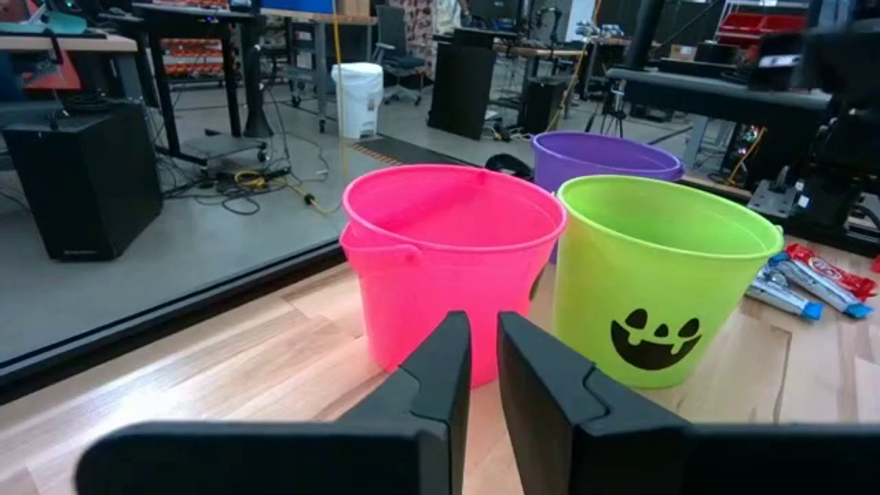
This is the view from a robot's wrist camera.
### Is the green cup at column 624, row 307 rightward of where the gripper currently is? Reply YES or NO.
YES

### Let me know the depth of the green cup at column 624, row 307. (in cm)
approximately 28.1 cm

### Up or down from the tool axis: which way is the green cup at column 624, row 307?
down

